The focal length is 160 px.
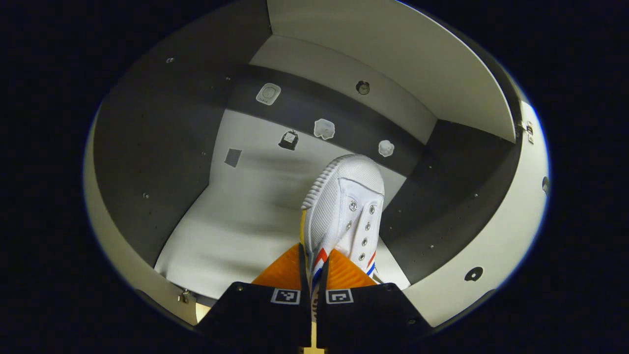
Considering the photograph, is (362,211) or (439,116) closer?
(362,211)

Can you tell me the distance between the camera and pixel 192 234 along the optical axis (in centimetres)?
18.5

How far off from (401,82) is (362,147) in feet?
0.660

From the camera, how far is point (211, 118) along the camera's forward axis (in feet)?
0.687

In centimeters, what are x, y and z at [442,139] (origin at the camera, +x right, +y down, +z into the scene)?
(33.9, -11.9, 29.9)

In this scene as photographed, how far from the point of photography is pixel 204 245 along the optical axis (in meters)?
0.182

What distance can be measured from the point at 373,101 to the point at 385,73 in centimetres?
8.3

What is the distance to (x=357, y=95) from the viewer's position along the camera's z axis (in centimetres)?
27.1

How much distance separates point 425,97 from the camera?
25.1 cm

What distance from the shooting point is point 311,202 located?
122mm

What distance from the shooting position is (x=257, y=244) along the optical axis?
23.8 cm

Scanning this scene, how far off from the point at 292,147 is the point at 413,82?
1.037 feet

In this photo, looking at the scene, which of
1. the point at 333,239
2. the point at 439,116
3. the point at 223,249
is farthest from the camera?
the point at 439,116

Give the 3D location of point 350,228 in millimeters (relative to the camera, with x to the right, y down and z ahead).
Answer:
(32, 50, 132)

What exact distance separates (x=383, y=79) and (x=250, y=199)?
0.426 metres

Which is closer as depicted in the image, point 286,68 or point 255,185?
point 286,68

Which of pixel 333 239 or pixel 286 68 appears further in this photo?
pixel 286 68

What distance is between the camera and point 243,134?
0.279 m

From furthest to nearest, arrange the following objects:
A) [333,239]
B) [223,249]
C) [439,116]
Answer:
[439,116] > [223,249] > [333,239]

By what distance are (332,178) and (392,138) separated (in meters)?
0.285

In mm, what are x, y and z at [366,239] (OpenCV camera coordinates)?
(52, 68, 138)

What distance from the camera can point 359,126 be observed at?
306 millimetres

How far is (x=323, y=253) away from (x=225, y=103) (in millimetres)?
315
